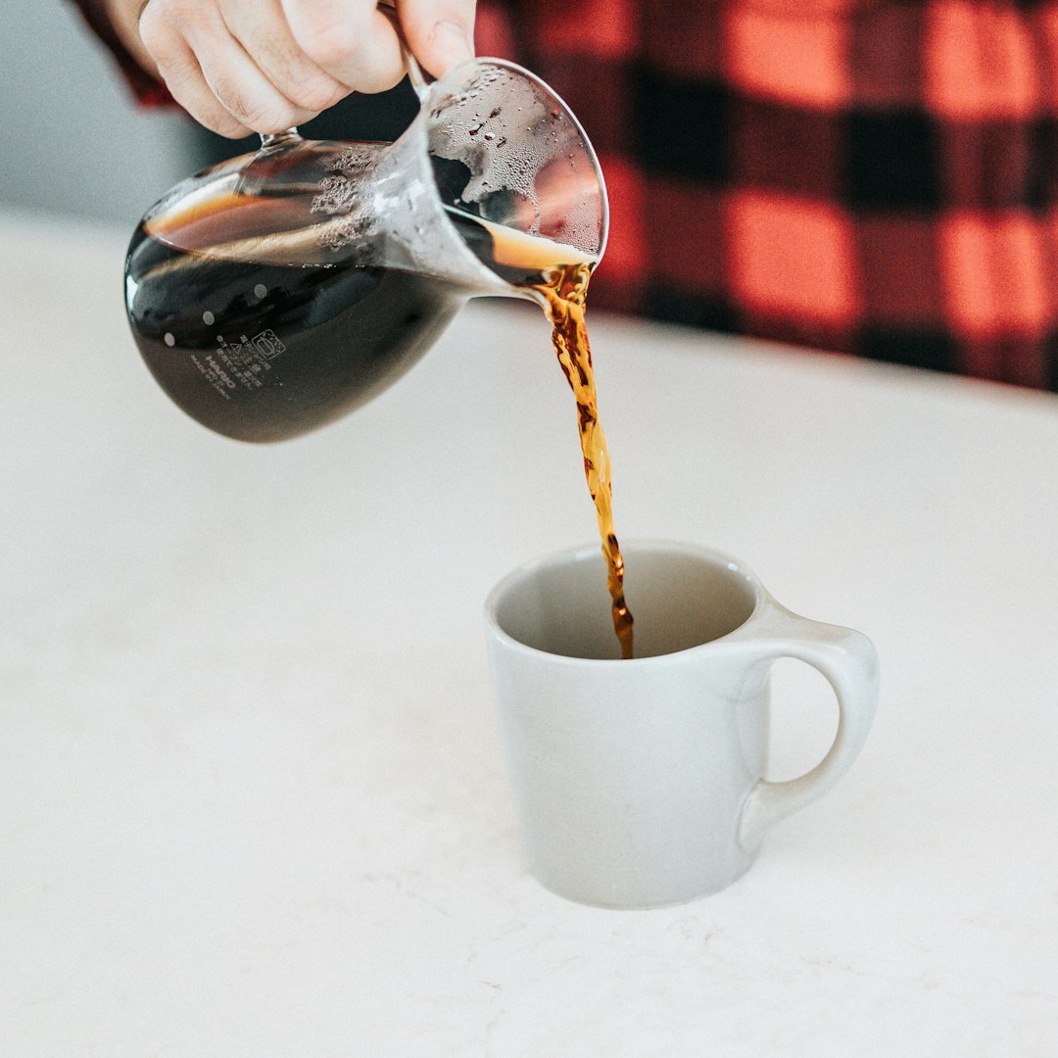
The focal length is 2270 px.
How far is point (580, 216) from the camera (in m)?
0.703
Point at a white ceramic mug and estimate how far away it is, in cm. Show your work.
Location: (653, 719)
Endpoints: (568, 897), (733, 560)
Size in the image = √((733 - 568)² + (897 - 560)²) = 375 px
Actual size ≈ 11.1 cm
Distance from the camera = focal length · actual size / size in the image = 2270 · 11.1 / 375 = 67.2 cm
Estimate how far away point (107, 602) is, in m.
0.889
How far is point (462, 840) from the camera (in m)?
0.719
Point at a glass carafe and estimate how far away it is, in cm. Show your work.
Location: (359, 250)
Endpoints: (143, 356), (587, 140)
Size in the image = √((587 - 143)² + (356 - 140)²) = 494 px
Actual size ≈ 15.4 cm
Distance from the camera = focal length · actual size / size in the image = 2270 · 15.4 / 494 = 70.8 cm
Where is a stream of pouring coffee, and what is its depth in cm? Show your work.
Location: (573, 357)
Endpoints: (519, 233), (631, 655)
Size in the image = √((631 - 519)² + (655 - 233)²) = 437 px
Actual size ≈ 13.4 cm
Distance from the camera = focal length · actual size / size in the image = 2270 · 13.4 / 437 = 69.6 cm
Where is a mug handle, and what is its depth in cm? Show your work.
Location: (853, 711)
Endpoints: (753, 846), (834, 624)
Size in the image = √((834 - 753)² + (846 - 624)²) = 236 px
Actual size ≈ 6.8 cm
Distance from the camera = focal length · actual size / size in the image = 2270 · 6.8 / 236 = 65.4 cm
